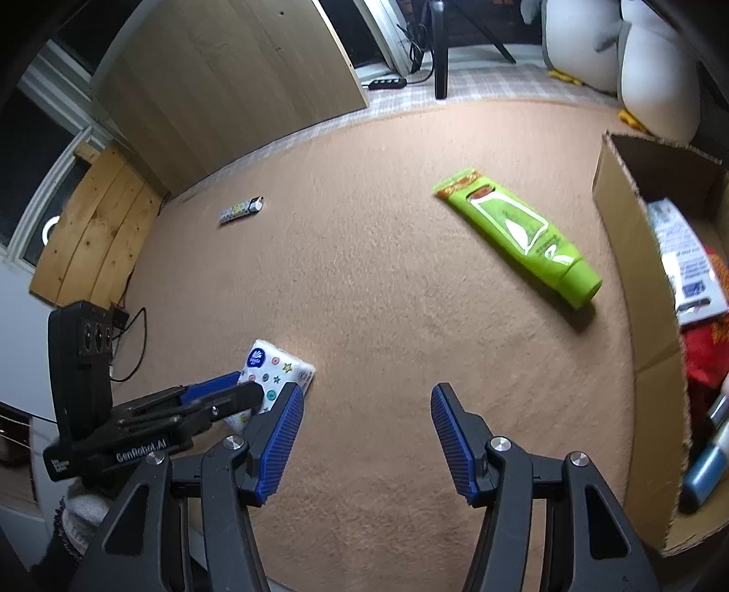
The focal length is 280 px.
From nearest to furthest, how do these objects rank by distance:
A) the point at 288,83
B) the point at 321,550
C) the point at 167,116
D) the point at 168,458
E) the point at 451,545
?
the point at 168,458, the point at 451,545, the point at 321,550, the point at 288,83, the point at 167,116

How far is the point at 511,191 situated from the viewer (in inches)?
7.73

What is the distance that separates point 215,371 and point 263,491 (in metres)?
0.236

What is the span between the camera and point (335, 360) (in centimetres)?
20.9

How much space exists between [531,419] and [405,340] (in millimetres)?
100

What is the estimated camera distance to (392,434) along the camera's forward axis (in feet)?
0.564

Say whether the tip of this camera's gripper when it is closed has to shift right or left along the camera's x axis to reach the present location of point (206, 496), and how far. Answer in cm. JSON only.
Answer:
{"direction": "left", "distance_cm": 4.0}

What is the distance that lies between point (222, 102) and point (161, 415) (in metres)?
0.498

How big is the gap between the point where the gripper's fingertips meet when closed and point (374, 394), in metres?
0.060

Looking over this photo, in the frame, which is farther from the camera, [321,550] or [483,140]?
[483,140]

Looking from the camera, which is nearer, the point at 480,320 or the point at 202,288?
the point at 480,320

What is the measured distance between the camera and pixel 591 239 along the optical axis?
155 millimetres

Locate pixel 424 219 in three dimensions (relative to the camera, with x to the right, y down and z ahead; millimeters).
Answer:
(49, -80, 221)

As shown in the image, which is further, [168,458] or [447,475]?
[447,475]

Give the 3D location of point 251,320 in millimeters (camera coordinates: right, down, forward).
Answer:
(-113, 5, 261)

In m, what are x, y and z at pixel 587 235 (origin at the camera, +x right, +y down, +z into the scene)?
(0.168, -0.061, 0.158)

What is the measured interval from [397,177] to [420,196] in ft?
0.133

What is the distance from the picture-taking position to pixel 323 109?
349 millimetres

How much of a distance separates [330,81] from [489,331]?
1.316ft

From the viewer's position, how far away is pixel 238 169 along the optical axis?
0.430 meters

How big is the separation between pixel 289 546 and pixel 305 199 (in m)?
0.345

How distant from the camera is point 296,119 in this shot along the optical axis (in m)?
0.369

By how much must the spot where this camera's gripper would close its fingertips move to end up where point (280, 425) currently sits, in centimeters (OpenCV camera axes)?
(-2.9, 0.0, -4.4)

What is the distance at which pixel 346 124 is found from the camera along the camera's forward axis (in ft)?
1.110

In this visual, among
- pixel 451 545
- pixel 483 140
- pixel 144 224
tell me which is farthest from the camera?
pixel 144 224

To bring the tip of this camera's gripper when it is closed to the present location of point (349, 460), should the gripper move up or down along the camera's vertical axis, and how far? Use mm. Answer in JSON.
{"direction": "down", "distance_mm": 63}

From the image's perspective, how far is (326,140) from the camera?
0.334 meters
